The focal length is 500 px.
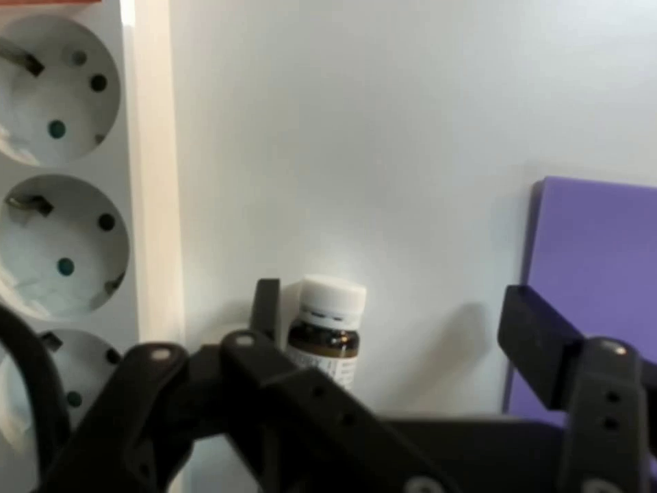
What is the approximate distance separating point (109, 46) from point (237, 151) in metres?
0.052

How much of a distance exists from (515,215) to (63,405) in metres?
0.148

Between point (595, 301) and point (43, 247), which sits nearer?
point (43, 247)

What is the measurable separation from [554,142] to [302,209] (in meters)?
0.088

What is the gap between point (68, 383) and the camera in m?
0.147

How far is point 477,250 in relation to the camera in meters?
0.177

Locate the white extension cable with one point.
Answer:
[156,171]

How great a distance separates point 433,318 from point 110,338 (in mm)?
106

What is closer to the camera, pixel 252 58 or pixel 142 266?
pixel 142 266

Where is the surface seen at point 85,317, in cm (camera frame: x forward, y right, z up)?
(14.1, -7.0, -2.0)

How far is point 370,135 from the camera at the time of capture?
0.569 ft

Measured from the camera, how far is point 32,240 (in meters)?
0.147

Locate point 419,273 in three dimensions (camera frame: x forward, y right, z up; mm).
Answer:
(176, 32, -9)

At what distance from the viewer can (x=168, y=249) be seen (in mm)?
163

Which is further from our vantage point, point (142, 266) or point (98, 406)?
point (142, 266)

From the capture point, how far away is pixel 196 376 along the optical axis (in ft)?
0.365

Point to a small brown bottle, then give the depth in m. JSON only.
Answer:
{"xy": [324, 342], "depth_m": 0.158}

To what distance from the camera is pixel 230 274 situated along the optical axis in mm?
175

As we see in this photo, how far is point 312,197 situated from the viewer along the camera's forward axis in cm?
17.4

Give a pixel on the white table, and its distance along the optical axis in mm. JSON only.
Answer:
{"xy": [374, 137], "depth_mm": 174}
